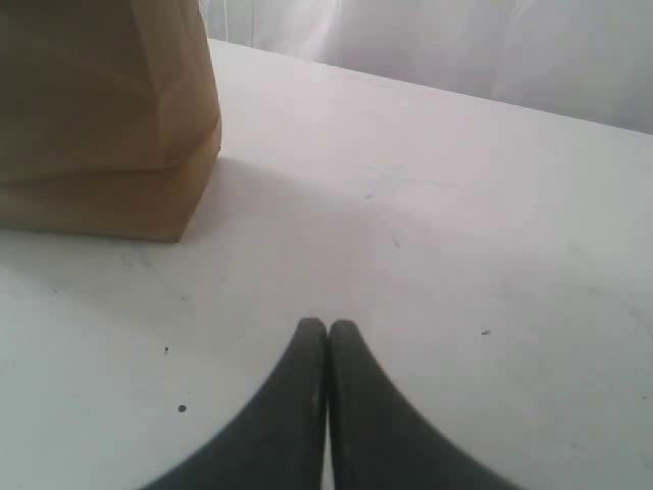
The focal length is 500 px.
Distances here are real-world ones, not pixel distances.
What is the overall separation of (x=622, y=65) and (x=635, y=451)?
553mm

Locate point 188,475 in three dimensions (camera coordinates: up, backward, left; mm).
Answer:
(-30, -61, 16)

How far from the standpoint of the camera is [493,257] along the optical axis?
410 millimetres

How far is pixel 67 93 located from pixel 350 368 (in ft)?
0.972

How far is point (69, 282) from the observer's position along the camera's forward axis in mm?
349

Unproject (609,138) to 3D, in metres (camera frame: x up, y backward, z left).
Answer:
(0.102, -0.616, -0.345)

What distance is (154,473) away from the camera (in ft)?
0.823

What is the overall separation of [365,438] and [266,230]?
0.348 meters

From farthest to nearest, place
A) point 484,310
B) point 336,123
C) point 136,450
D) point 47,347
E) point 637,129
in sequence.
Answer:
point 637,129 → point 336,123 → point 484,310 → point 47,347 → point 136,450

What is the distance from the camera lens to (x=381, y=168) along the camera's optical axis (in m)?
0.510

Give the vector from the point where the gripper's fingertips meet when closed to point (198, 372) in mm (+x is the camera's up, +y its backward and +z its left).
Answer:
(-57, -179, 75)

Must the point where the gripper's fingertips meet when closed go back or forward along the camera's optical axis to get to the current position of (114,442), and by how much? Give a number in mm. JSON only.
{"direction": "forward", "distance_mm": 141}

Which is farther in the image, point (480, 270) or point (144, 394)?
point (480, 270)

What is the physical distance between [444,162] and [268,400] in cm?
47.9

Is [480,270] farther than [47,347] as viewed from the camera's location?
Yes

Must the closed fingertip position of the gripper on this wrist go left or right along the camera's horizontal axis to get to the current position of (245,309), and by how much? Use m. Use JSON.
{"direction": "left", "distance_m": 0.054}

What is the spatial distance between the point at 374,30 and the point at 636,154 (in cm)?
39.2

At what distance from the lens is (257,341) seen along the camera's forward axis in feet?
1.054

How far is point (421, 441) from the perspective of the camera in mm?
71

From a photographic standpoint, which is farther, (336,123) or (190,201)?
(336,123)

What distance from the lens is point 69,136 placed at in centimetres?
33.2

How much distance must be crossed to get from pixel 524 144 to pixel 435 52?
23.5 cm

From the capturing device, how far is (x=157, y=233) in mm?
383

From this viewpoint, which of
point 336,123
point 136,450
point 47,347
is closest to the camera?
point 136,450

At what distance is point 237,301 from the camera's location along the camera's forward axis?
34.7 centimetres

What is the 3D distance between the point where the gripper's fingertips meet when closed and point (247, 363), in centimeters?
20.0

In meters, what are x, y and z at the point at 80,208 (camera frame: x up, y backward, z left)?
(0.010, -0.368, 0.178)
